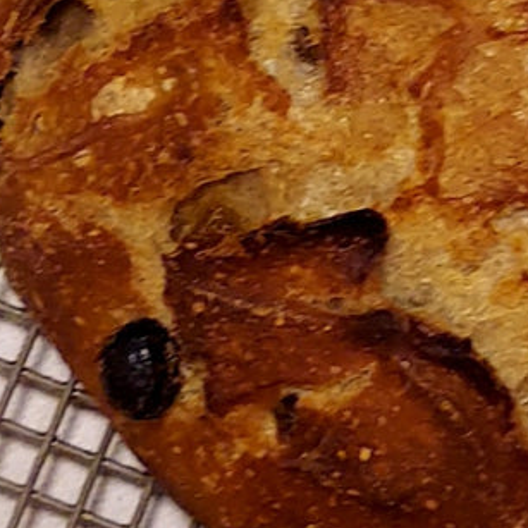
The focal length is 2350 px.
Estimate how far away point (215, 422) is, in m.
0.382
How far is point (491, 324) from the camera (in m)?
0.370
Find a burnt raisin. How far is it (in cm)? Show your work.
Pixel: (140, 370)
Opposite edges: (140, 320), (141, 418)
Size in pixels = √((141 − 140)² + (418 − 320)²) = 98 px
Physical size ≈ 1.6 cm
Distance from the camera = focal length × physical size / size in pixels = 2350 × 1.6 / 98 = 38.4 cm
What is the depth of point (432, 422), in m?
0.372
